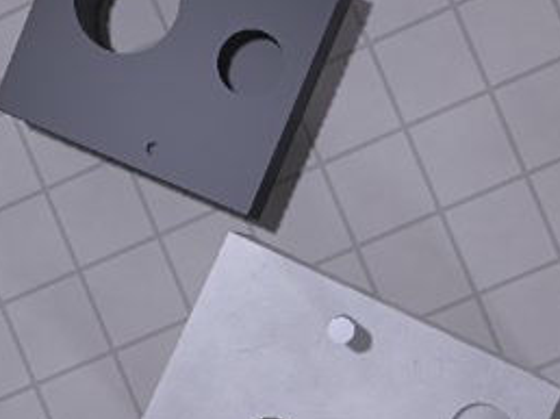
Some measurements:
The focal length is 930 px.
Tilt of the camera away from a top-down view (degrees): 7°
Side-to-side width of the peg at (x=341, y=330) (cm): 1 cm
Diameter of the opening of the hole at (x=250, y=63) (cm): 3 cm
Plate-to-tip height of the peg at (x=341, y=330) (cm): 2 cm
